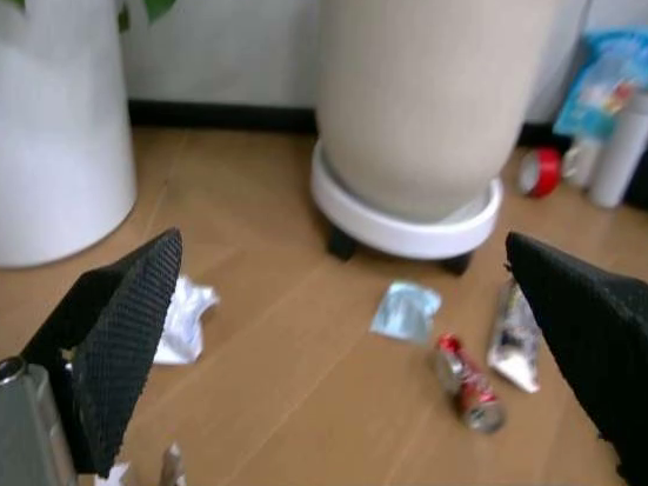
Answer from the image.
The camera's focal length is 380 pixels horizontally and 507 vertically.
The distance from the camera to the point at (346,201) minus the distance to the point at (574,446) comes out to 154 mm.
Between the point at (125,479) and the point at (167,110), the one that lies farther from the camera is the point at (167,110).
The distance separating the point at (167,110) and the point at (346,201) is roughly 668 mm.
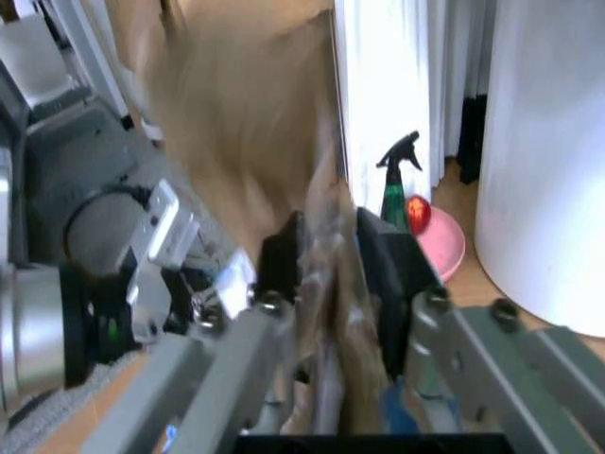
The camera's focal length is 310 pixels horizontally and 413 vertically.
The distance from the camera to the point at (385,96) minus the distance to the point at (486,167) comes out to 96 mm.
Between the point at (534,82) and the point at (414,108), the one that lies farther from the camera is the point at (414,108).
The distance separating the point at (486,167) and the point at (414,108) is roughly 180 mm.
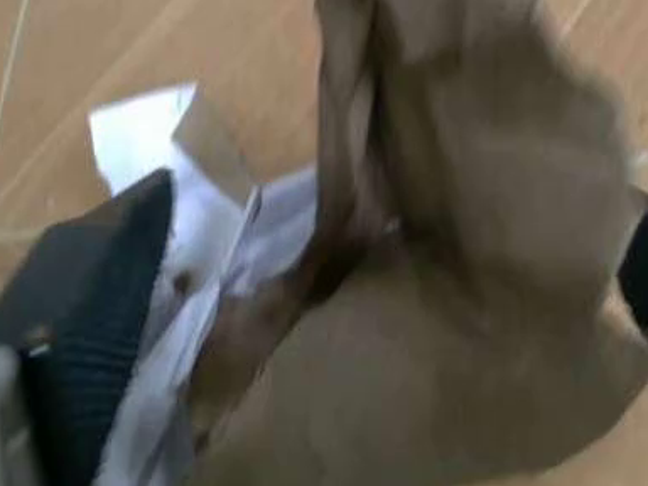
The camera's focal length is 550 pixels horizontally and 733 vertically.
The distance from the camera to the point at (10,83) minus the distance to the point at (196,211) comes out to 61 mm.
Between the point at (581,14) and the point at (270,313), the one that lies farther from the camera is the point at (581,14).
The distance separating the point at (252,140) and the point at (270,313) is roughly 66 mm.
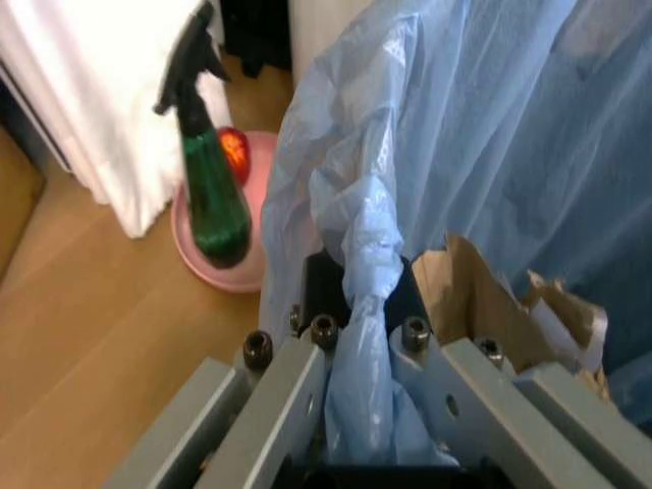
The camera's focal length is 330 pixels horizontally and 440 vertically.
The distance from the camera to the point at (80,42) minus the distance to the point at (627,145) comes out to 147 mm.
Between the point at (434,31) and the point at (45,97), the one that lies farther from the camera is the point at (45,97).
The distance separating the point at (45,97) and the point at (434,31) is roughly 435 mm.
